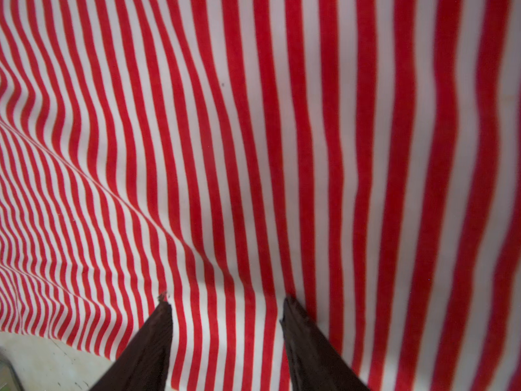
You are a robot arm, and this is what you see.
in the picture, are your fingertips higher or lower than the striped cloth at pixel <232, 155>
lower

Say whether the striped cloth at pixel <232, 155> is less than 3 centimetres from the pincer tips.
nope

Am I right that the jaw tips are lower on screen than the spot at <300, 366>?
nope

